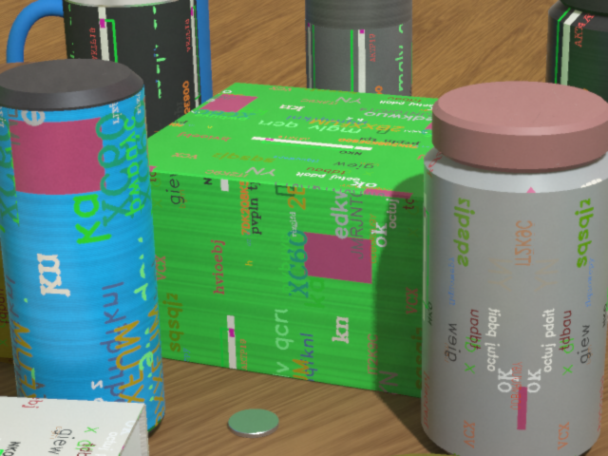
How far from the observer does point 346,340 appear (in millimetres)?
528

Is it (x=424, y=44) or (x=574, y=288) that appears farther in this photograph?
(x=424, y=44)

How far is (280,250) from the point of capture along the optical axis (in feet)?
1.720

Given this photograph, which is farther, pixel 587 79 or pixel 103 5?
pixel 103 5

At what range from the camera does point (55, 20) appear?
13.344 feet

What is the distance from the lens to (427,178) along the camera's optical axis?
1.497ft

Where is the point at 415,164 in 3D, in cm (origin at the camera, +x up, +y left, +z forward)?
(2.4, -4.3, 53.1)

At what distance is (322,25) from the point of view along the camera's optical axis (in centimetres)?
69.2

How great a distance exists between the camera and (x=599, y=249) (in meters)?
0.449

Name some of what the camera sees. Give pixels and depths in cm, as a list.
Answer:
- coin [253,423]: 50.7 cm
- box [294,235]: 52.0 cm

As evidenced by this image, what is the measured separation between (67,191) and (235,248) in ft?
0.319

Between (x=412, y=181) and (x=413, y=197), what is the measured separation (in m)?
0.016

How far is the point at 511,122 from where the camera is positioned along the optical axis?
17.06 inches

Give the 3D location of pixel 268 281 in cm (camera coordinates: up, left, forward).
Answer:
(-2.1, 1.4, 53.1)

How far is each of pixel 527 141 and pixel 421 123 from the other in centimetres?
15.6

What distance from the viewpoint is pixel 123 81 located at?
456mm

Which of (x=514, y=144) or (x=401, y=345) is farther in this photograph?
(x=401, y=345)

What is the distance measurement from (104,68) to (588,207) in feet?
0.554
